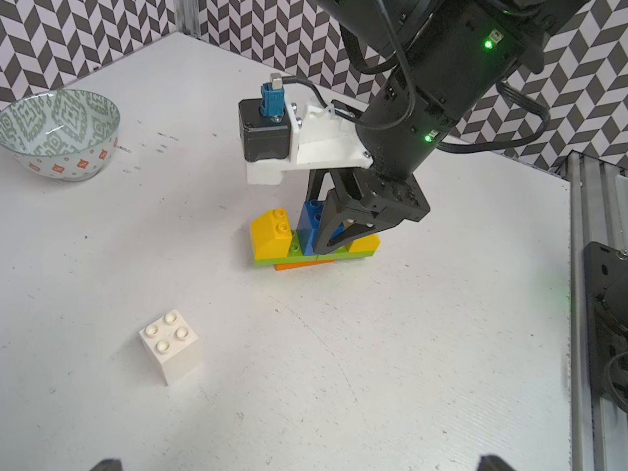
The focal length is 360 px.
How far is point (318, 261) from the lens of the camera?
1.189ft

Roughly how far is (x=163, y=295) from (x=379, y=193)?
19.9cm

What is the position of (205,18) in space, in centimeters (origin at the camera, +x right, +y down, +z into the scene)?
(-21.4, -39.7, 71.6)

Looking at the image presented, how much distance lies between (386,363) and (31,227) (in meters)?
0.35

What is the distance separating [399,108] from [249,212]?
0.644 ft

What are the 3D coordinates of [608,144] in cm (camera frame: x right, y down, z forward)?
(42.2, -12.3, 58.2)

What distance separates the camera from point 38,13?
0.43 metres

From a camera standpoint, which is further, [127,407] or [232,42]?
[232,42]

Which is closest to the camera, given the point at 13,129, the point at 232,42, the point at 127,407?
the point at 127,407

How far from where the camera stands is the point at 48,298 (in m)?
0.28

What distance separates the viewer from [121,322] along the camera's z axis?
0.28 meters

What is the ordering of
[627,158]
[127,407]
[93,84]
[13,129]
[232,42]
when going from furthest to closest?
1. [232,42]
2. [627,158]
3. [93,84]
4. [13,129]
5. [127,407]

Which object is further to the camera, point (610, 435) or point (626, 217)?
point (626, 217)

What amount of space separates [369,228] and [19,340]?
0.29m

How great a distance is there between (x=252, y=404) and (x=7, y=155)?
14.67 inches

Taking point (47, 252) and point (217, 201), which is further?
point (217, 201)

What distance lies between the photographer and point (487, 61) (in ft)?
0.75

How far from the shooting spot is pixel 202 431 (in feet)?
0.81

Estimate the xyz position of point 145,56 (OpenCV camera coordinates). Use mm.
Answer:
(-269, -265, 569)

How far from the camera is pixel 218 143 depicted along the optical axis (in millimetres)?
465

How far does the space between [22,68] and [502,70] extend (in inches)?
20.92

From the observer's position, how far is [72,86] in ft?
1.58

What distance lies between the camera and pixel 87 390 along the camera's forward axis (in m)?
0.24
